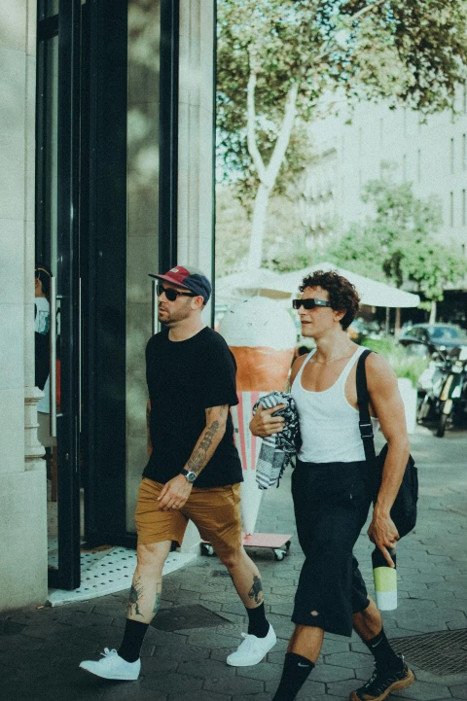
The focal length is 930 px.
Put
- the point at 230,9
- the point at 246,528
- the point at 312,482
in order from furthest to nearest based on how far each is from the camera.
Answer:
the point at 230,9, the point at 246,528, the point at 312,482

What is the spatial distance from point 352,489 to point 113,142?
4.00 m

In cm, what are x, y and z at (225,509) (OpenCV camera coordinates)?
(-4, 72, 421)

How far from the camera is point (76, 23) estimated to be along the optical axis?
5.40 metres

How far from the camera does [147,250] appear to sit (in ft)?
21.8

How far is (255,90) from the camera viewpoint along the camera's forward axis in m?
20.7

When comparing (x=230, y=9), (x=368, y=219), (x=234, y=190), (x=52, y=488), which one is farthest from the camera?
(x=368, y=219)

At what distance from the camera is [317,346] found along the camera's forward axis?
373 cm

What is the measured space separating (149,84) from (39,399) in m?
2.65

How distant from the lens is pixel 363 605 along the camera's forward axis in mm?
3803

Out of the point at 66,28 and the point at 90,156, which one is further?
the point at 90,156

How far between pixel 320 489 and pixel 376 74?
53.1 ft

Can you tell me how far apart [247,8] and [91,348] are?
13.0 m

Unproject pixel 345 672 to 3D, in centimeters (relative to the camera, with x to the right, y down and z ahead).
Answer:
(52, 150, 430)

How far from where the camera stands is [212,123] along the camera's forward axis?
267 inches

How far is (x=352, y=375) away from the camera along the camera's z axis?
3.63 metres

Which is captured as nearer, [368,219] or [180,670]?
[180,670]

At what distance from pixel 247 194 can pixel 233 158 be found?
1769mm

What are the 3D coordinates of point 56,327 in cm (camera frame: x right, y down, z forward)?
(-103, -14, 540)

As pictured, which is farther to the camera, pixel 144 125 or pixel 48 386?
pixel 144 125

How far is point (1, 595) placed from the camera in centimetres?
501

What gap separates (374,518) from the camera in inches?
142

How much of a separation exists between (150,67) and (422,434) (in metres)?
9.31
